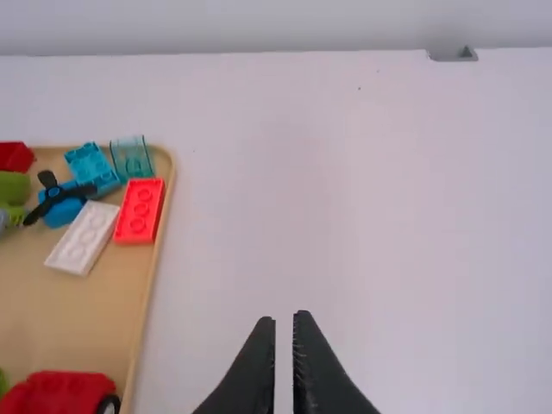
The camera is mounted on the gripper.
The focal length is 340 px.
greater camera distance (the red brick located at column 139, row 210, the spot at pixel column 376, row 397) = red brick located at column 139, row 210
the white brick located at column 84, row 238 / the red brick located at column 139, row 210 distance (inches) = 1.9
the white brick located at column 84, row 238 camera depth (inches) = 10.8
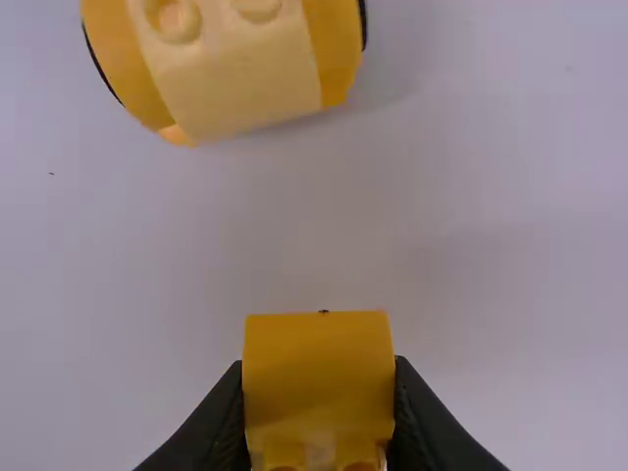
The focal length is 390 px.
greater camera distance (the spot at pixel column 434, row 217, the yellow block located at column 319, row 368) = spot at pixel column 434, row 217
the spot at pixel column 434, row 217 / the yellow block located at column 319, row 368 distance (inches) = 2.7
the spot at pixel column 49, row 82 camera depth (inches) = 4.2
